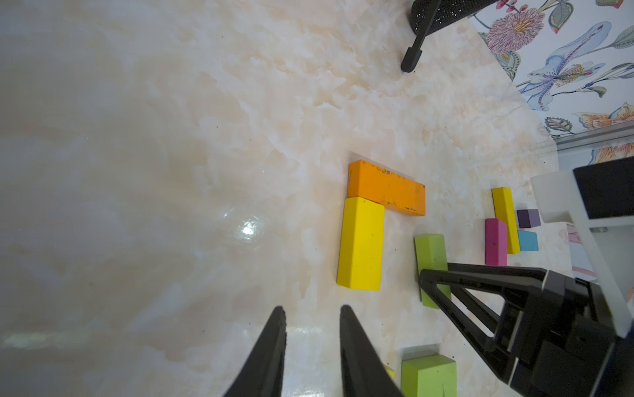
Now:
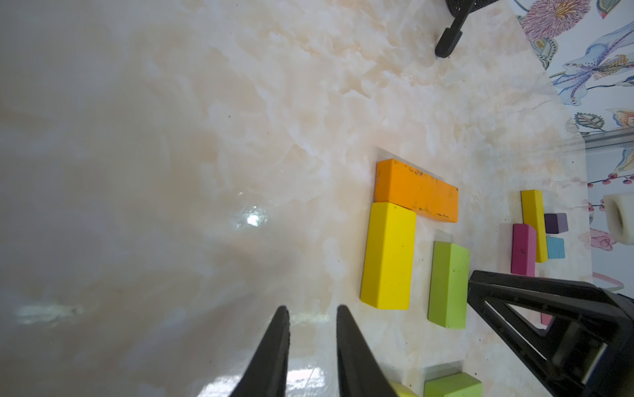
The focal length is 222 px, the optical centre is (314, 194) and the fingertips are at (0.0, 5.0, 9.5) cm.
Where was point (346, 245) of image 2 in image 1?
[322, 235]
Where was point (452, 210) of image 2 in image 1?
[420, 204]
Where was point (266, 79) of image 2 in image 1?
[248, 95]
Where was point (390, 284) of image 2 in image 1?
[361, 267]
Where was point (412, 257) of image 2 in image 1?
[382, 245]
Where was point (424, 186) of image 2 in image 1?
[392, 183]
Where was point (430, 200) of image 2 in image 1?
[397, 195]
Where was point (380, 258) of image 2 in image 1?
[352, 244]
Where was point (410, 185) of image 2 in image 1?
[379, 182]
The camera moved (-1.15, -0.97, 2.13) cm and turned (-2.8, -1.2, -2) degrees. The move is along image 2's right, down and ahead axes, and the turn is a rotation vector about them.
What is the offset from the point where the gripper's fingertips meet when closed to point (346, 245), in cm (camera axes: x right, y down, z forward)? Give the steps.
Same point in image 1: (322, 235)
Lens distortion: small
Corrected for the turn = (322, 235) rotated by (2.8, 1.2, 2) degrees = (325, 224)
Parallax in x = 325 - 346 = -21 px
Pixels from centre = 325 - 314 = 11 px
Depth = (focal length * move right - pixels from centre * move ahead) / parallax = (222 * (-1.15) - 11 * 2.13) / (-21) = (-255.3 - 23.43) / (-21) = -278.73 / (-21) = 13.3 cm
Right of the camera = (x - centre x) * depth / focal length = (346 - 314) * 13.3 / 222 = 1.9 cm
Down from the camera = (y - centre y) * depth / focal length = (245 - 194) * 13.3 / 222 = 3.1 cm
Offset = (right, down, depth) - fingertips = (1.9, 3.1, 13.3) - (0.0, 5.0, 9.5) = (1.9, -1.9, 3.8) cm
Is that point where the fingertips would close? no
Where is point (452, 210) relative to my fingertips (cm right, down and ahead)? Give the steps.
Same point in image 1: (420, 204)
Lens distortion: small
Corrected for the turn = (420, 204) rotated by (2.8, 1.2, 2) degrees = (425, 197)
Parallax in x = 425 - 452 = -27 px
Pixels from centre = 425 - 314 = 111 px
Depth = (focal length * move right - pixels from centre * move ahead) / parallax = (222 * (-1.15) - 111 * 2.13) / (-27) = (-255.3 - 236.43) / (-27) = -491.73 / (-27) = 18.2 cm
Right of the camera = (x - centre x) * depth / focal length = (452 - 314) * 18.2 / 222 = 11.3 cm
Down from the camera = (y - centre y) * depth / focal length = (210 - 194) * 18.2 / 222 = 1.3 cm
Offset = (right, down, depth) - fingertips = (11.3, 1.3, 18.2) - (0.0, 5.0, 9.5) = (11.3, -3.7, 8.7) cm
Is that point where the fingertips would close? no
